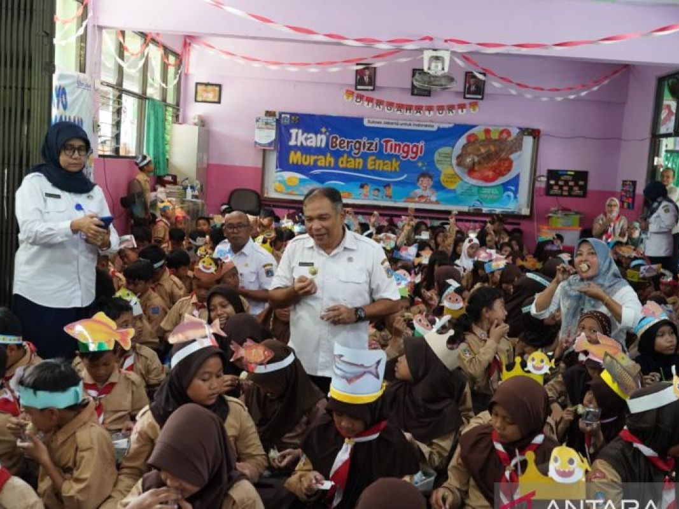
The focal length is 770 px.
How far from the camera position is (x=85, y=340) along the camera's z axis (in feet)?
9.83

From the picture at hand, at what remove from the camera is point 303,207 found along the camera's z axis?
10.8 ft

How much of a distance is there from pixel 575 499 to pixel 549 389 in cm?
152

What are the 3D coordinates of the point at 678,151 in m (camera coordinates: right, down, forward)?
(4.81, -1.47, 10.91)

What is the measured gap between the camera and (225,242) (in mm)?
5177

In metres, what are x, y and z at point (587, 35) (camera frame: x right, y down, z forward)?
(2.58, -2.28, 8.02)

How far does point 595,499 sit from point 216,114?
1168cm

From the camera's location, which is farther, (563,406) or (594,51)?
(594,51)

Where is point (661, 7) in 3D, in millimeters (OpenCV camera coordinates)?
(3346, -2562, 7989)

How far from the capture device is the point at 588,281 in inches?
165

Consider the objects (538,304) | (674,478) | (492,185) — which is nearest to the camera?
(674,478)

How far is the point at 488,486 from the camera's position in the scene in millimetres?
2675

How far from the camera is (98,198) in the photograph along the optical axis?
3.83 meters

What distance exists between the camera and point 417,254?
8061 mm

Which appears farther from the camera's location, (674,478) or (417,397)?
(417,397)

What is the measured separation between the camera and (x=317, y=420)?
3.02 m

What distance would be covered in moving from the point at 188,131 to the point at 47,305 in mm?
8973

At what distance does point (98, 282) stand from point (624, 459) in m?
2.95

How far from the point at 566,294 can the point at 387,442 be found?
1923 millimetres

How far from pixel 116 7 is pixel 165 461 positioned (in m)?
6.70

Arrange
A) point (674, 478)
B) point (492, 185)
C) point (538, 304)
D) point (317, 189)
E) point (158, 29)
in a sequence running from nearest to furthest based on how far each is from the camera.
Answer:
point (674, 478)
point (317, 189)
point (538, 304)
point (158, 29)
point (492, 185)

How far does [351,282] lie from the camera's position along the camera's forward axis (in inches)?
131
